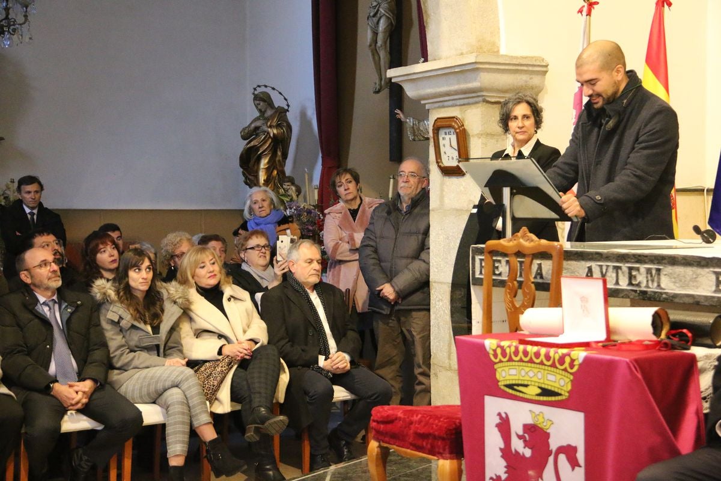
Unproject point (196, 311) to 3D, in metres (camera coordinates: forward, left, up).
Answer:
(4.39, 0.83, -0.36)

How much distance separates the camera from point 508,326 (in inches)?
123

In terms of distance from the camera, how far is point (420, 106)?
729 cm

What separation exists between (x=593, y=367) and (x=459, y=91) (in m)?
2.52

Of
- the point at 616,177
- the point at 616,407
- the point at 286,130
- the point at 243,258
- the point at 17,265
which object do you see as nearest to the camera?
the point at 616,407

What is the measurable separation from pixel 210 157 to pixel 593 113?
6974 mm

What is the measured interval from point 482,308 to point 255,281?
2.47 metres

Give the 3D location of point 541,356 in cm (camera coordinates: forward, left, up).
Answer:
(223, -47, -30)

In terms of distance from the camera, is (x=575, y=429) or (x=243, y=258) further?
(x=243, y=258)

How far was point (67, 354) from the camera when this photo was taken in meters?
3.98

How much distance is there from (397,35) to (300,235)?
2152mm

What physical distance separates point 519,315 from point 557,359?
0.61 meters

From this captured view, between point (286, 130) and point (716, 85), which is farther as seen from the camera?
point (286, 130)

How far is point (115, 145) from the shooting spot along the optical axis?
9.16 m

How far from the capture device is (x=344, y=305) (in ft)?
15.3

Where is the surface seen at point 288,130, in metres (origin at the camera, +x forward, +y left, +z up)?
(8.70, 0.72, 1.11)

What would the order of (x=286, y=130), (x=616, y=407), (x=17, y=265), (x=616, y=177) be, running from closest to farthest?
(x=616, y=407) → (x=616, y=177) → (x=17, y=265) → (x=286, y=130)

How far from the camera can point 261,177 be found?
862 cm

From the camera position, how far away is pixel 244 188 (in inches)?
393

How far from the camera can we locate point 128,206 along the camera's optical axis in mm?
9250

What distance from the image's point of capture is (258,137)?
866 cm

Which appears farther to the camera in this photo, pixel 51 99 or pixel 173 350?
pixel 51 99

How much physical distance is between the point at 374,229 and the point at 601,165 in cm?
197
